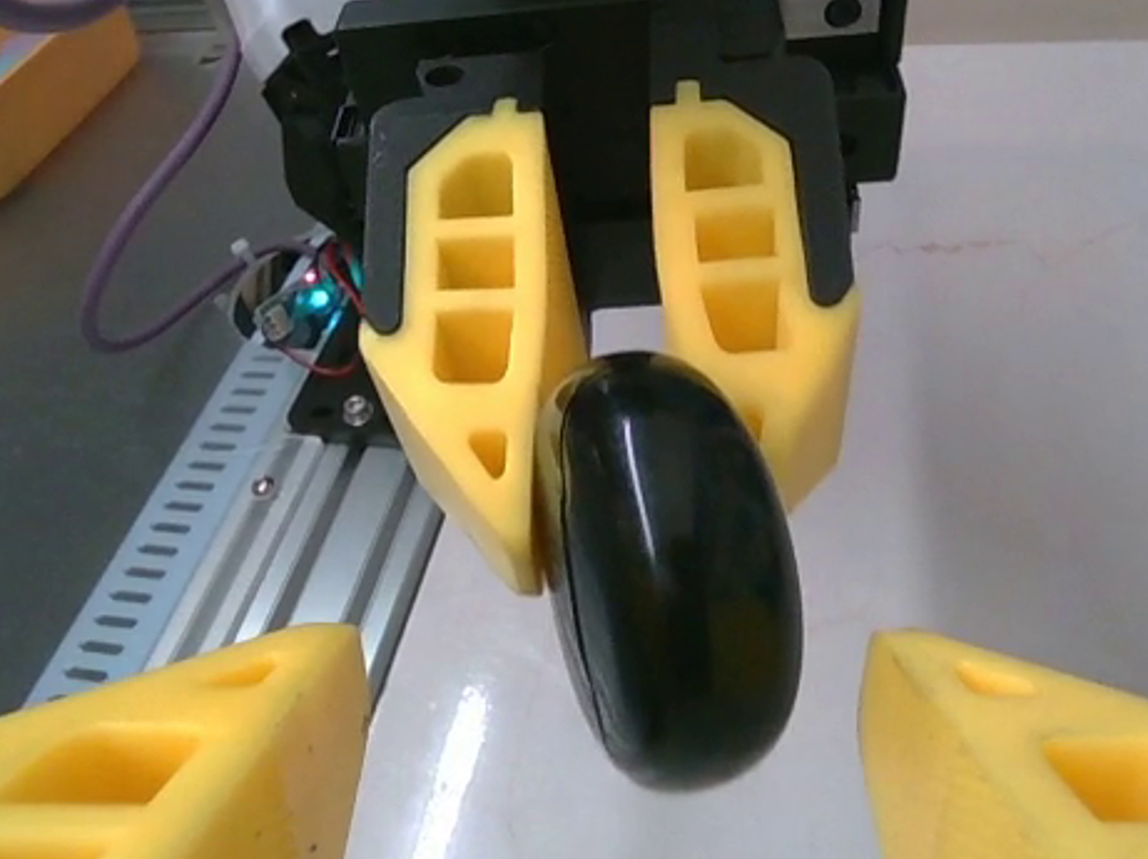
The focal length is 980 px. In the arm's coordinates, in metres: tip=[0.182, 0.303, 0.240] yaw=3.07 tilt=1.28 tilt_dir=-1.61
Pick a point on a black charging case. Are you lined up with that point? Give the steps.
Black charging case: pixel (676, 576)
Going straight down, the gripper lands at: (614, 674)
Gap right in the picture ≈ 0.007 m
Gap up in the picture ≈ 0.006 m
Picture right, in the arm's axes = (cos(yaw), sin(yaw)) = (cos(3.07), sin(3.07)) = (-0.997, 0.072)
Picture up, in the arm's axes = (-sin(yaw), cos(yaw)) = (-0.072, -0.997)
Move = gap right * picture right + gap up * picture up = 0.007 * (-0.997, 0.072) + 0.006 * (-0.072, -0.997) = (-0.007, -0.005) m
Target = tip + move = (0.182, 0.303) + (-0.007, -0.005) = (0.175, 0.298) m
Length of the move = sqrt((-0.007)^2 + (-0.005)^2) = 0.009 m
Lined up (within 0.02 m)? 0.009 < 0.02, so yes
